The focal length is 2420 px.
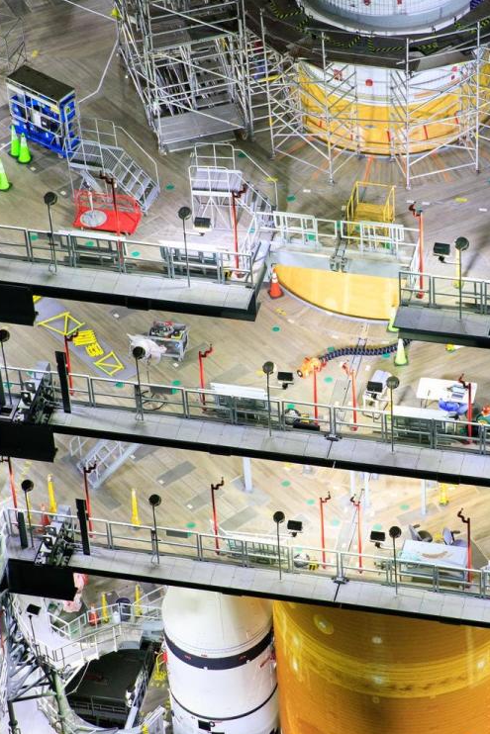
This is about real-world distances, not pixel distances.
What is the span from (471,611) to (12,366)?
38.5ft

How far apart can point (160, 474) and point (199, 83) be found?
8.92 meters

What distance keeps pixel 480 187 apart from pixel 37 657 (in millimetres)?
15602

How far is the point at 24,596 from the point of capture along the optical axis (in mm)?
57066

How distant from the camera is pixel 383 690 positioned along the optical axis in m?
54.2

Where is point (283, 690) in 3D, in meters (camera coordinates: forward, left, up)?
(57.04, -0.91, -7.65)

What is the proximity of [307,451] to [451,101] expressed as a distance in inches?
332

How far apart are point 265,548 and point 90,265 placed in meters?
7.22

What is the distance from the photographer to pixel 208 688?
57189mm

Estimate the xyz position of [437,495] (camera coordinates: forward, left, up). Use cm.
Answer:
(5390, -429, -286)

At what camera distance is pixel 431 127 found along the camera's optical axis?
2092 inches

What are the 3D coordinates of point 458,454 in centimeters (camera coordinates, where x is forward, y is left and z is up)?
(5049, -447, -183)

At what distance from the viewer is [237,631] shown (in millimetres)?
56291

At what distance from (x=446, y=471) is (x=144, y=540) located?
7499 mm

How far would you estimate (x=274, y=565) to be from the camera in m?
52.4

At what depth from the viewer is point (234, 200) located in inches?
2019

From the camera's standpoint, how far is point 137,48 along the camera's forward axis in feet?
178

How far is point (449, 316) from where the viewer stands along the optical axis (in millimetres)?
49737
